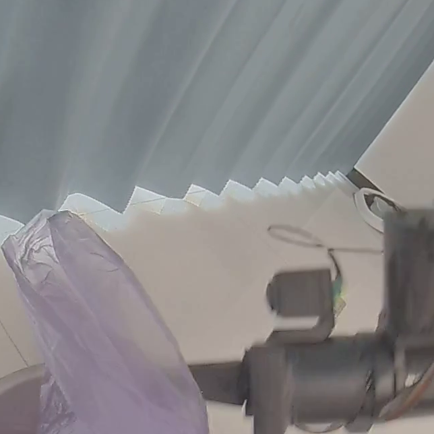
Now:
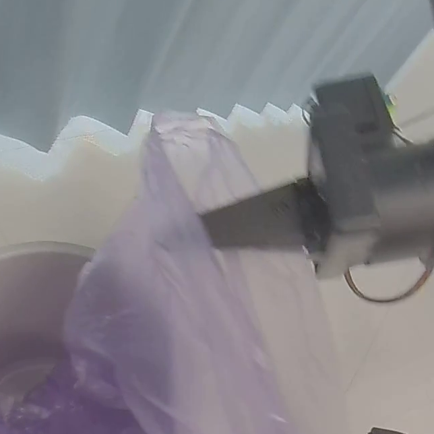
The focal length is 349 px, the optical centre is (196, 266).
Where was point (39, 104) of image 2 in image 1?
[37, 186]
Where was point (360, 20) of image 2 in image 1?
[344, 91]
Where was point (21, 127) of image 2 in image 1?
[18, 207]
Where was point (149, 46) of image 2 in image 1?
[147, 129]
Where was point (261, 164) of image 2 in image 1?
[253, 237]
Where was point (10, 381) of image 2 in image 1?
out of view
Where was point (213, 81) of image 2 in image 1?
[206, 158]
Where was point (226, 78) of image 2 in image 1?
[218, 154]
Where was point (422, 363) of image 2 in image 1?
[420, 427]
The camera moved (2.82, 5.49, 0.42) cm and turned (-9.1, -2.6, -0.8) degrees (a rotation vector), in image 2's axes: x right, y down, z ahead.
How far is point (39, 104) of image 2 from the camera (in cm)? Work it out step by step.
Same point in image 1: (37, 186)
Lens distortion: too large to triangulate
Estimated depth ≈ 54.9 cm
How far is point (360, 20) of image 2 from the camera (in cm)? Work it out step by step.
Same point in image 1: (344, 91)
Lens distortion: too large to triangulate
Estimated depth ≈ 95.7 cm
